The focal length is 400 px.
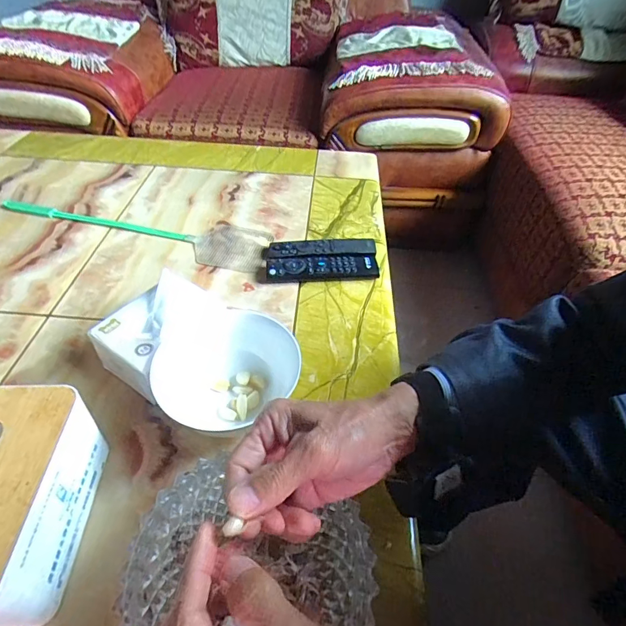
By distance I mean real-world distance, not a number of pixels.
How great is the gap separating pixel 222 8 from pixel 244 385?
148.9cm

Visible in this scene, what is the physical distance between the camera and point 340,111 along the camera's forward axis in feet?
3.608

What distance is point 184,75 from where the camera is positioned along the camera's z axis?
135.2 centimetres

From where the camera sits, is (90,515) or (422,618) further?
(90,515)

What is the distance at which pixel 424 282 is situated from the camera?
147.5cm

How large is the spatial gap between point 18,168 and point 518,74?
1.619m

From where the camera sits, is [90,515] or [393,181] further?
[393,181]

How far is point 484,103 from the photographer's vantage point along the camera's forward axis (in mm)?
1123

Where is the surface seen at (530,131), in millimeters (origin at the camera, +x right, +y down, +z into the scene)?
(640, -534, 1183)

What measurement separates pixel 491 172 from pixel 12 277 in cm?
123.1

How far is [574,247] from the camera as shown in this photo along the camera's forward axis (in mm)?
835

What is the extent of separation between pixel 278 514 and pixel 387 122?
1.111 metres

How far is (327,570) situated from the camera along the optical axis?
324mm

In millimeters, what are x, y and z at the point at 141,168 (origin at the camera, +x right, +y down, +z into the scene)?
(-341, -288, 799)

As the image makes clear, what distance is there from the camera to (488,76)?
1145 mm

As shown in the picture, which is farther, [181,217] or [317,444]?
[181,217]

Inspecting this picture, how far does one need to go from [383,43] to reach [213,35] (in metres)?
0.607

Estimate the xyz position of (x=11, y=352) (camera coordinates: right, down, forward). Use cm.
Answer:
(-35.5, 4.6, 47.5)

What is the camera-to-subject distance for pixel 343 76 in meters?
1.129

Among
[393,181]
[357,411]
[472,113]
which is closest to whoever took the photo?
[357,411]

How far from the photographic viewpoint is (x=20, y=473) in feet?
0.943

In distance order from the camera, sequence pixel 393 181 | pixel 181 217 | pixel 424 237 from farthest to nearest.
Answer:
pixel 424 237
pixel 393 181
pixel 181 217

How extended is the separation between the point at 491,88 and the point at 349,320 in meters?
0.979
